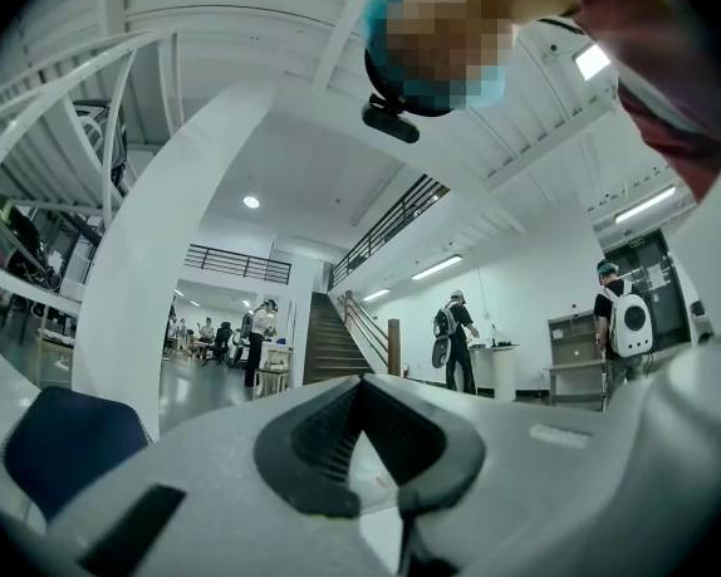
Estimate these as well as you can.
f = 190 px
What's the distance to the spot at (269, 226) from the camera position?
roughly 615.8 cm

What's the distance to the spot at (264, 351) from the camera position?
roughly 242.8 cm

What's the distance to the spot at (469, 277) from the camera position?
roughly 329.1 cm

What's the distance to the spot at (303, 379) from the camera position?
roughly 226.3 cm

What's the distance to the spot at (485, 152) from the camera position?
roughly 153.0 cm

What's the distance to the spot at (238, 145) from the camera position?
roughly 81.7 cm

